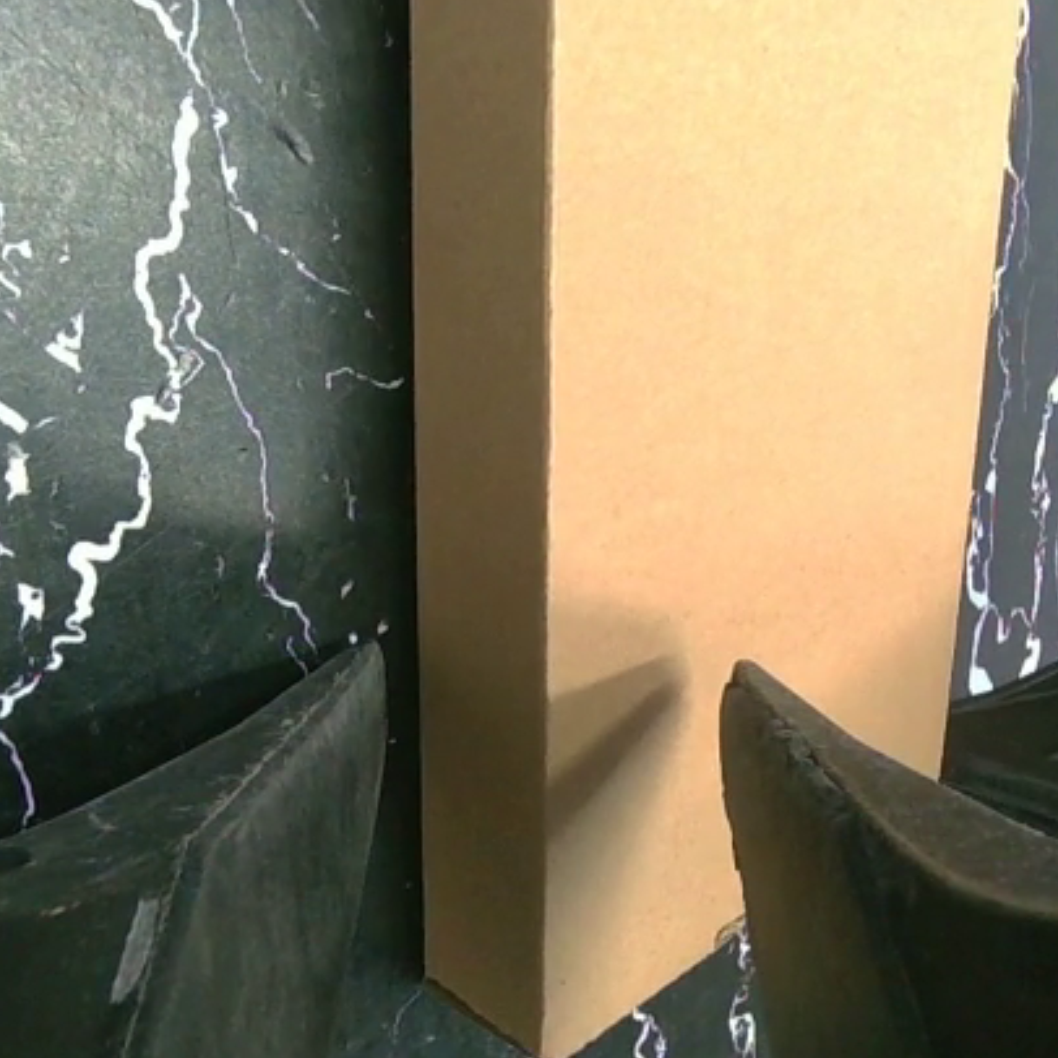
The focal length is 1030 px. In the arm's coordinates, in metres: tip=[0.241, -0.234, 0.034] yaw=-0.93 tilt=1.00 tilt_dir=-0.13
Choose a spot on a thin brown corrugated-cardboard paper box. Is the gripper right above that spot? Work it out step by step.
Thin brown corrugated-cardboard paper box: pixel (712, 144)
Where the gripper would land: (544, 683)
Gap right in the picture: about 0.022 m
Gap up in the picture: about 0.076 m
Picture right, in the arm's axes = (cos(yaw), sin(yaw)) = (cos(-0.93), sin(-0.93)) = (0.598, -0.802)
Picture up, in the arm's axes = (-sin(yaw), cos(yaw)) = (0.802, 0.598)
Move = gap right * picture right + gap up * picture up = 0.022 * (0.598, -0.802) + 0.076 * (0.802, 0.598) = (0.074, 0.028) m
Target = tip + move = (0.241, -0.234) + (0.074, 0.028) = (0.315, -0.206) m
Distance to move = sqrt(0.074^2 + 0.028^2) = 0.079 m
Lined up (within 0.02 m)? 0.079 >= 0.02, so no
